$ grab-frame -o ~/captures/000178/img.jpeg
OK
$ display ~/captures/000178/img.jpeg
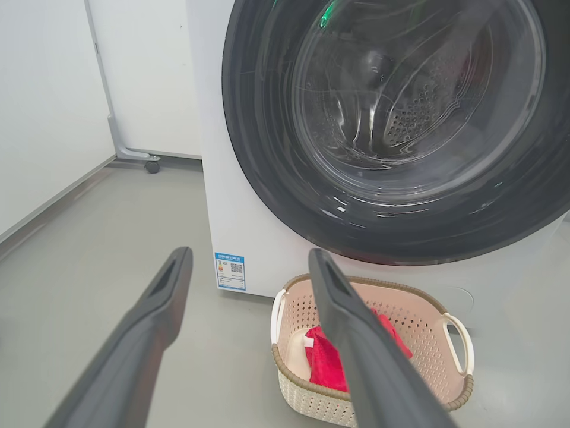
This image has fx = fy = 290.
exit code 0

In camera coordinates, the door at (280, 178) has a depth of 0.435 m.
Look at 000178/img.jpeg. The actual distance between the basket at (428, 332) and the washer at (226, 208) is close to 0.390 m.
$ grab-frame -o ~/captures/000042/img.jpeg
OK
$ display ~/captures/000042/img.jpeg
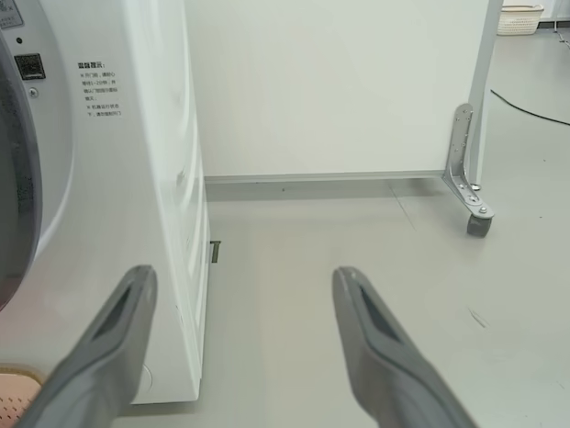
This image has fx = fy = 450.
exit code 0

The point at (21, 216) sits 0.310 m from the camera.
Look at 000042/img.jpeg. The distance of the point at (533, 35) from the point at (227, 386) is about 2.621 m.
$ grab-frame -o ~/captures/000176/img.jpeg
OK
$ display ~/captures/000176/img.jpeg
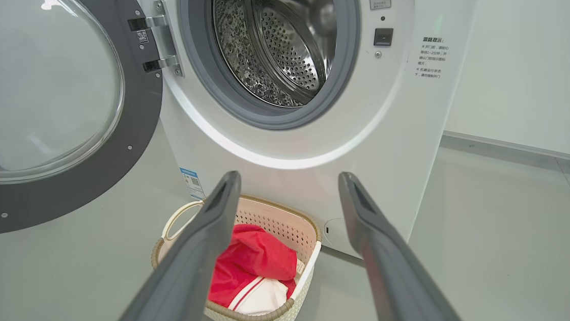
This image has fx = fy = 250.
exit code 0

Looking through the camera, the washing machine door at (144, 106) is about 0.427 m away.
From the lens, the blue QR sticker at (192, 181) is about 0.637 m away.
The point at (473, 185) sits 0.710 m from the camera.
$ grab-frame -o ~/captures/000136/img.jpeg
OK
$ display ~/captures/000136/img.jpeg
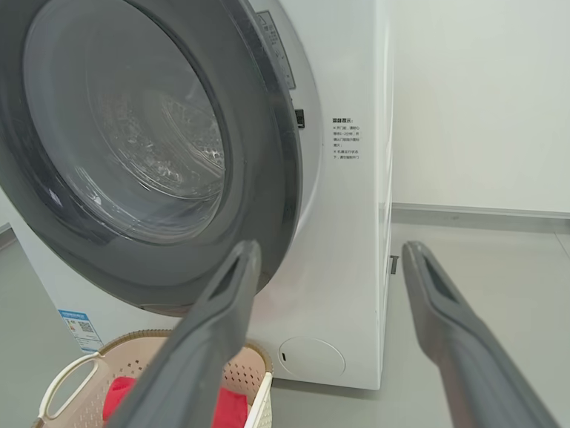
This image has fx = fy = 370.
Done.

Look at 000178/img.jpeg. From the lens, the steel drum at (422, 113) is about 0.424 m away.
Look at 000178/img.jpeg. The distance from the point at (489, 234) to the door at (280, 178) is 0.282 m.
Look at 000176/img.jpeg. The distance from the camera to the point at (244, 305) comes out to 0.404 m.
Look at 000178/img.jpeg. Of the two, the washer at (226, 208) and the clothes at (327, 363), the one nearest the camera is the clothes.
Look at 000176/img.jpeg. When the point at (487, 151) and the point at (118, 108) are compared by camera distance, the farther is the point at (487, 151).
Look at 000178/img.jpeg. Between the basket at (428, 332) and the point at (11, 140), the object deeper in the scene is the point at (11, 140).
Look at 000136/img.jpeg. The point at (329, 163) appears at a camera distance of 0.377 m.
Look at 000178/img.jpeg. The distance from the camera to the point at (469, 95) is 0.396 m.
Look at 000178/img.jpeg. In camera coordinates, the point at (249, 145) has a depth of 0.412 m.
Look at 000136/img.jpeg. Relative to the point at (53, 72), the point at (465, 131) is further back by 0.376 m.
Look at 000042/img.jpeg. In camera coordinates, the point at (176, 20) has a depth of 0.553 m.
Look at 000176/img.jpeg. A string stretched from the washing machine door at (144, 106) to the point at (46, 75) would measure 0.142 m.
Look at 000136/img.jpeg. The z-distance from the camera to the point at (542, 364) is 0.567 m.
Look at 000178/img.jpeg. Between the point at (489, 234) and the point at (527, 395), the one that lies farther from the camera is the point at (527, 395).
